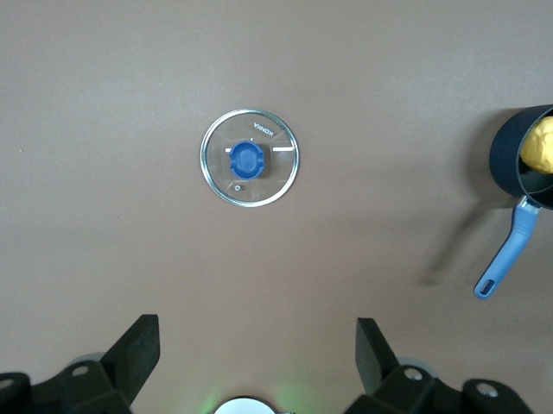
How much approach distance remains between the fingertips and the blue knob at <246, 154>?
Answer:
386 mm
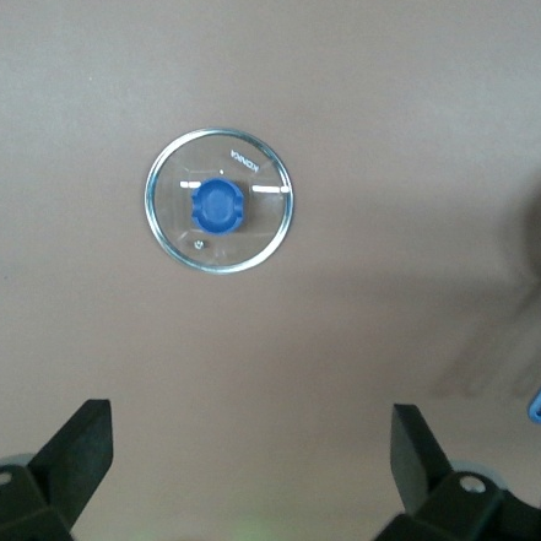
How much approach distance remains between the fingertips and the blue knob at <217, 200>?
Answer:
354 mm
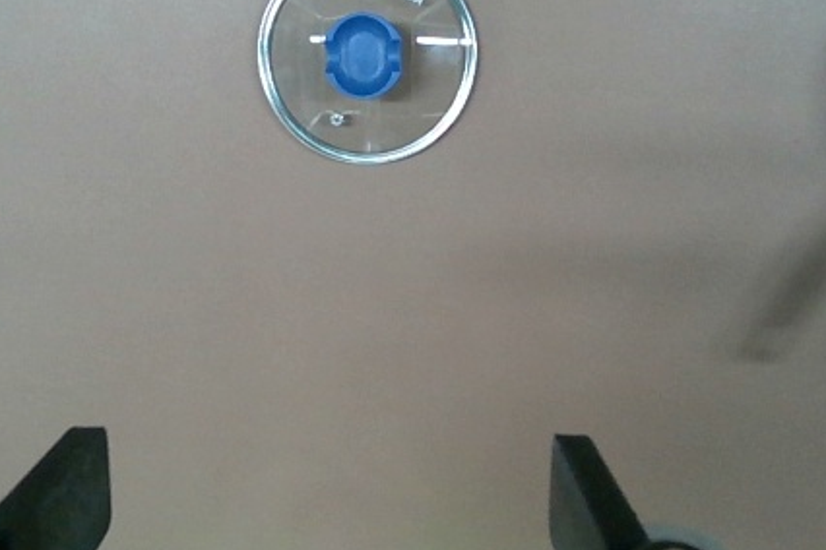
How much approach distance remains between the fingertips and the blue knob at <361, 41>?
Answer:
388 mm
